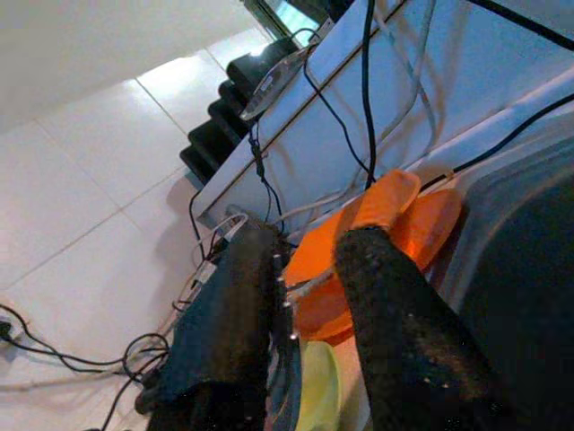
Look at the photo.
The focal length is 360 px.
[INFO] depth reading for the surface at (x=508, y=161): 362 millimeters
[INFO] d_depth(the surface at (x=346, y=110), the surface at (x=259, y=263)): 411 millimeters
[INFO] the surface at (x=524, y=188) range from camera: 311 millimeters
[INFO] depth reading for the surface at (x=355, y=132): 495 millimeters
